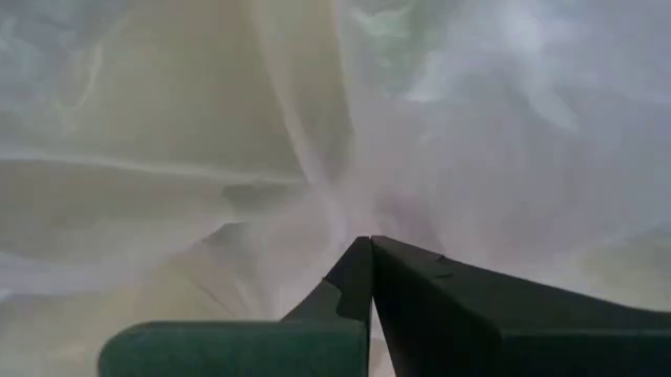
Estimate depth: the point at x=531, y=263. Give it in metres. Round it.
0.28 meters.

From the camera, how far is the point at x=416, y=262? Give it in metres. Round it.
0.08 meters.

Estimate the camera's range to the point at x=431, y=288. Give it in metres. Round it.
0.06 meters.

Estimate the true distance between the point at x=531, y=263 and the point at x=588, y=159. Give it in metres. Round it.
0.10 meters.

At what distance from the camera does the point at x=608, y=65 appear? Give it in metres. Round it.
0.26 meters.

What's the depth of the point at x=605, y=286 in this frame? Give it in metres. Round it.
0.28 meters.

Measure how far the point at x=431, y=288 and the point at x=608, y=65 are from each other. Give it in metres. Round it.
0.30 meters.

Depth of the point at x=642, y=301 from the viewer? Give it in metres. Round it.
0.28 meters.

